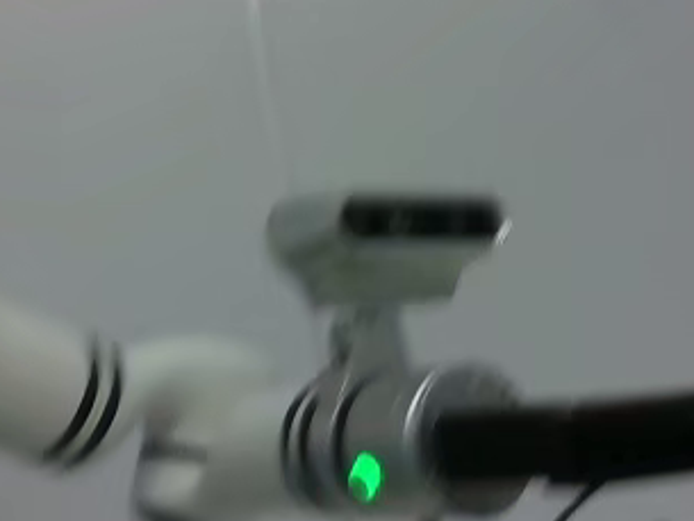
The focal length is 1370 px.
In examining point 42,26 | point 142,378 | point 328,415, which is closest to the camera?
point 328,415

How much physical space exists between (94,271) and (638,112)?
1.209ft

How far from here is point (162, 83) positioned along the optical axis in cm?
86.9

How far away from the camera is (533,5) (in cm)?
89.8

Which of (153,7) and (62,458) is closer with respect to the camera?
(62,458)

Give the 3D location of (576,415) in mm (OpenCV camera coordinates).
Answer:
(77, 52, 463)

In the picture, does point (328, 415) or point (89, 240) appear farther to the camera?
point (89, 240)

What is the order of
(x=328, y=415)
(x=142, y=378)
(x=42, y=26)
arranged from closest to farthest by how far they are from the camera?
1. (x=328, y=415)
2. (x=142, y=378)
3. (x=42, y=26)

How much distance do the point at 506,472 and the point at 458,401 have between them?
0.04 meters

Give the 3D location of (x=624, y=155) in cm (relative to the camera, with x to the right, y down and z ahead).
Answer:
(18.3, -6.9, 90.6)

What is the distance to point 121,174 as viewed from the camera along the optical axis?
2.841 ft

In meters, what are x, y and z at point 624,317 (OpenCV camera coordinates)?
(0.183, 0.037, 0.906)

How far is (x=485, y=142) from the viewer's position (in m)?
0.89

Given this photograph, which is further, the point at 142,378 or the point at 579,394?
the point at 579,394

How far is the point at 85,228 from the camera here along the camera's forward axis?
86.3cm

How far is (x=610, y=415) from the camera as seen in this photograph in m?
0.46

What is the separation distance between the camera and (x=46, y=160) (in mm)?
860

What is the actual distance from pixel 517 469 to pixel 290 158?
1.430 feet

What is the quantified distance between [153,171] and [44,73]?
0.297 feet

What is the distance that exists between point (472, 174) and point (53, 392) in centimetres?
38.2

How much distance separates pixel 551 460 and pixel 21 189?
19.28 inches

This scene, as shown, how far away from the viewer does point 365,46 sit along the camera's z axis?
0.89 meters

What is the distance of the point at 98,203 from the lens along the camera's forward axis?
86.4cm
